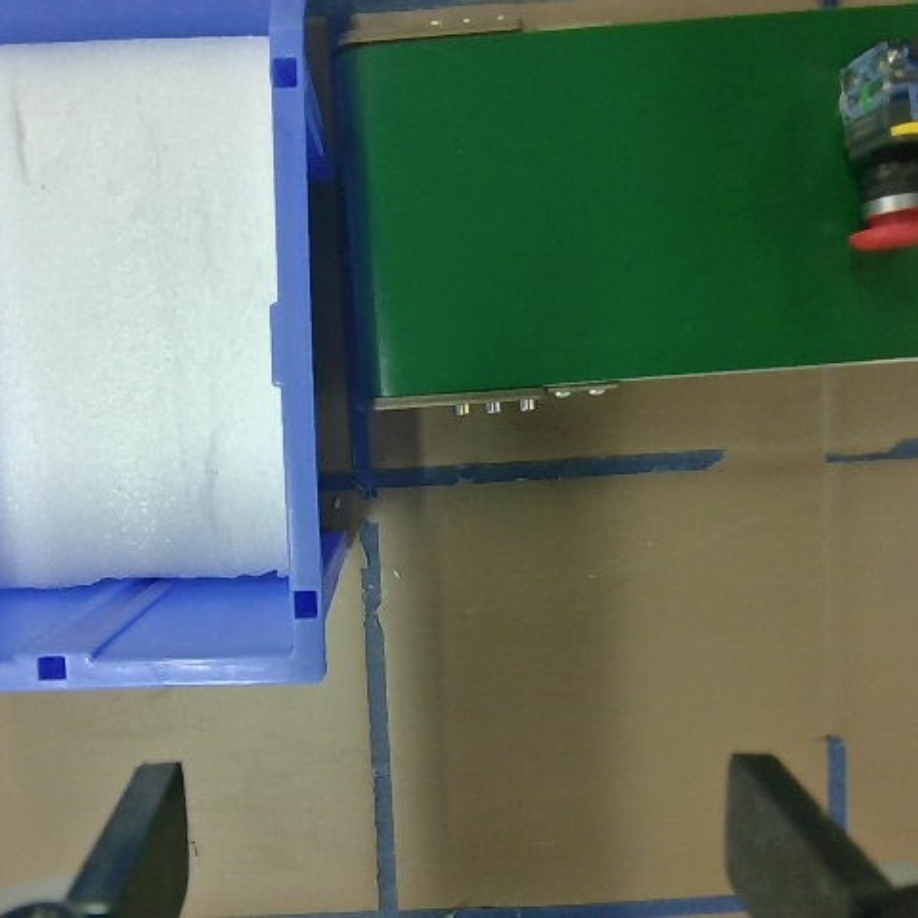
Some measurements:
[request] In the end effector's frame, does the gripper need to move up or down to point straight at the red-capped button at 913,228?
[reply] up
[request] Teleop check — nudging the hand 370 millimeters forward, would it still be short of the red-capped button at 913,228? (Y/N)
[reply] N
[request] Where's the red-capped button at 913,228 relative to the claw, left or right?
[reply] right
